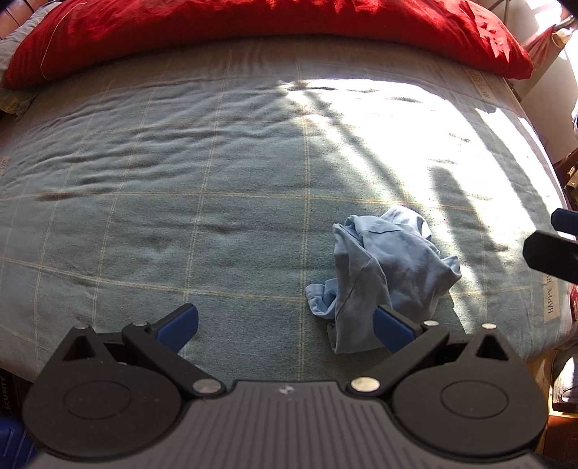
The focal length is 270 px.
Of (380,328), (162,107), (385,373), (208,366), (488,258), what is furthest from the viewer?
(162,107)

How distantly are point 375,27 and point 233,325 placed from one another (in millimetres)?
726

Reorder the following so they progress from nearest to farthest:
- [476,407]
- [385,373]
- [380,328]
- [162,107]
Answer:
[476,407], [385,373], [380,328], [162,107]

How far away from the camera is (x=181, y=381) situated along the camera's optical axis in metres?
0.063

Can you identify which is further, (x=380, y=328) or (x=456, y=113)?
(x=456, y=113)

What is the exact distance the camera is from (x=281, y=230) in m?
0.374

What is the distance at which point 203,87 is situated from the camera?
0.468 m

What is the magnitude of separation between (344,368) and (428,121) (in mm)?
484

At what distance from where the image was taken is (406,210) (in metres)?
0.371

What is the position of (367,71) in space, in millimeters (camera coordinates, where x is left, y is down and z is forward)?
(-183, -389, 492)

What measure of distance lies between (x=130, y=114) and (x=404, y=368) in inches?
23.79

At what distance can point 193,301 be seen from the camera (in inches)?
13.45

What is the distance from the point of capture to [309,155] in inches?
16.15

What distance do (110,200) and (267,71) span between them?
1.313 ft

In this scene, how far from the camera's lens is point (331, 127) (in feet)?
1.426

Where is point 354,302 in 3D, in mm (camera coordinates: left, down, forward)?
(-83, 69, 312)

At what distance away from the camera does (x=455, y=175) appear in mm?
410

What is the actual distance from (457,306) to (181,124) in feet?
1.849

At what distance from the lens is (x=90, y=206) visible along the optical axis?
37.8cm

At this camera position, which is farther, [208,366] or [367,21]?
[367,21]

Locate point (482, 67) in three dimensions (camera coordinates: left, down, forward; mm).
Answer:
(-619, -559, 532)

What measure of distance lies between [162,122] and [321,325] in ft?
1.477

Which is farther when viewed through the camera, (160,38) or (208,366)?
(160,38)
